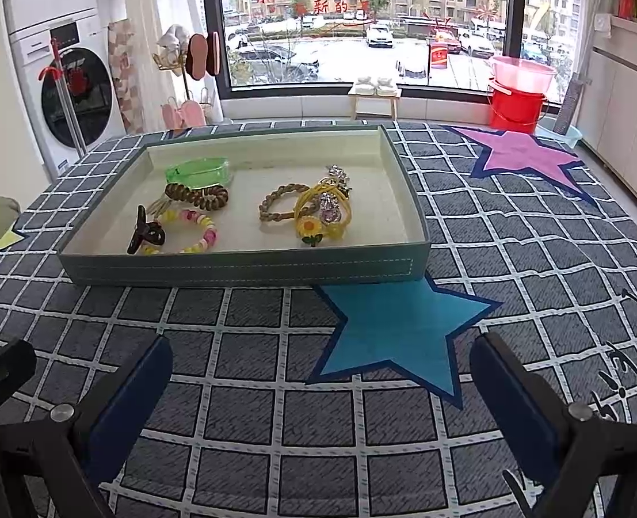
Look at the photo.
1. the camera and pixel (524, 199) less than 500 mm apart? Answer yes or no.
Yes
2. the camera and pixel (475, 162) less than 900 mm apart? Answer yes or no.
Yes
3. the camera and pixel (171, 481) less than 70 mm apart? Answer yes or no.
No
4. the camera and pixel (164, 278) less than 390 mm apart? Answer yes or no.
Yes
